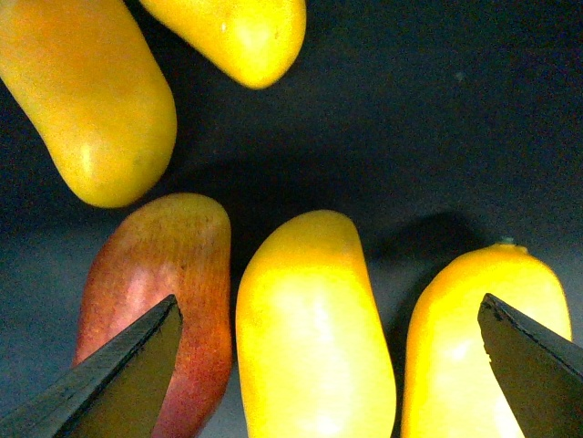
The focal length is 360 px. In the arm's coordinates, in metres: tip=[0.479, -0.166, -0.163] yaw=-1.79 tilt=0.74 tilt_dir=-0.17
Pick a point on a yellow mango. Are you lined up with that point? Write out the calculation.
Yellow mango: at (310, 329)
Spot straight below the gripper: (316, 304)
Error right in the image ≈ -0.002 m
Error up in the image ≈ -0.009 m
Image right, in the arm's axes = (cos(yaw), sin(yaw)) = (cos(-1.79), sin(-1.79)) = (-0.217, -0.976)
Image up, in the arm's axes = (-sin(yaw), cos(yaw)) = (0.976, -0.217)
Move = error right · image right + error up · image up = -0.002 · (-0.217, -0.976) + (-0.009) · (0.976, -0.217) = (-0.008, 0.004) m
Target = tip + move = (0.479, -0.166) + (-0.008, 0.004) = (0.471, -0.162) m
Distance to move = √((-0.008)² + 0.004²) = 0.009 m
Lined up (within 0.02 m)? 0.009 < 0.02, so yes
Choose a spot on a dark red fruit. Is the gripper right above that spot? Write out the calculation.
Dark red fruit: at (165, 284)
Spot straight below the gripper: (316, 304)
Error right in the image ≈ -0.057 m
Error up in the image ≈ 0.007 m
Image right, in the arm's axes = (cos(yaw), sin(yaw)) = (cos(-1.79), sin(-1.79)) = (-0.217, -0.976)
Image up, in the arm's axes = (-sin(yaw), cos(yaw)) = (0.976, -0.217)
Move = error right · image right + error up · image up = -0.057 · (-0.217, -0.976) + 0.007 · (0.976, -0.217) = (0.019, 0.054) m
Target = tip + move = (0.479, -0.166) + (0.019, 0.054) = (0.498, -0.112) m
Distance to move = √(0.019² + 0.054²) = 0.057 m
Lined up (within 0.02 m)? 0.057 ≥ 0.02, so no
